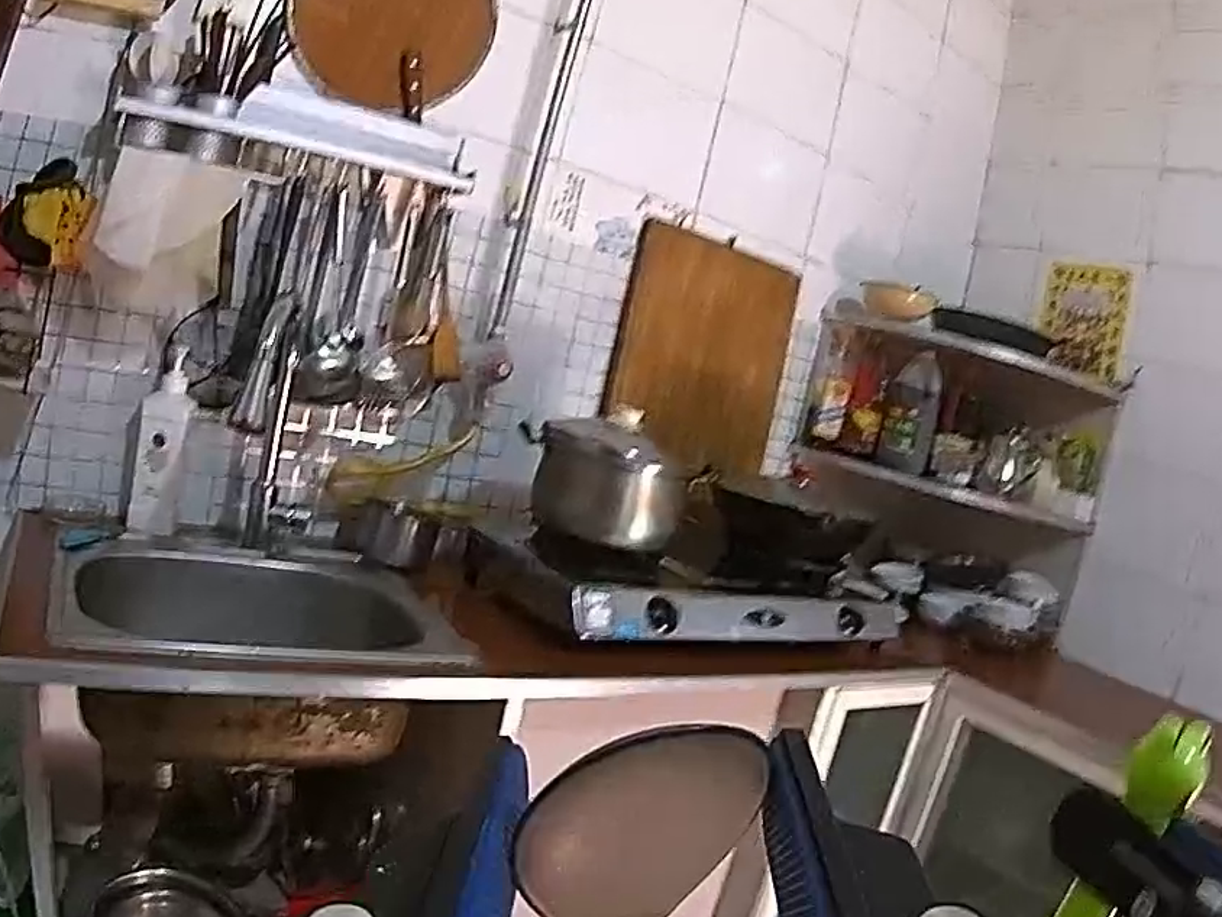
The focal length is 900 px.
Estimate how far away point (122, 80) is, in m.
1.029
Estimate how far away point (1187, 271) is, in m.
1.776
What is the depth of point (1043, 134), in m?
2.100
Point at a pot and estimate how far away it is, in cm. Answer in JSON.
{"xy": [605, 486], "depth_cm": 131.5}
